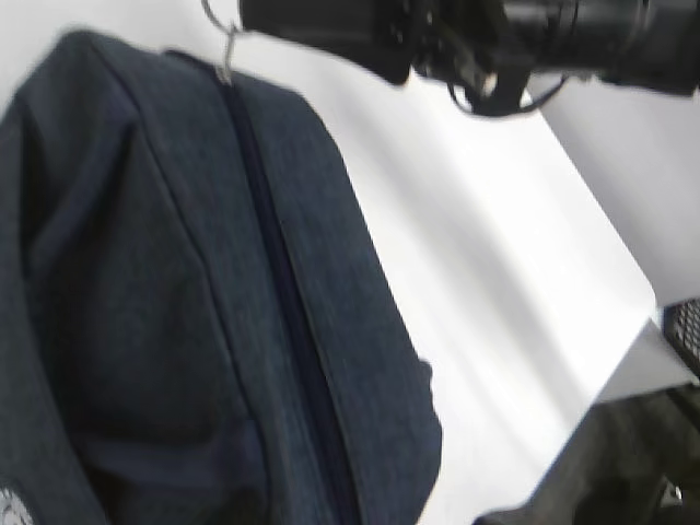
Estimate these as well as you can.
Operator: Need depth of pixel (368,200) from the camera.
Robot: 52.2 cm.
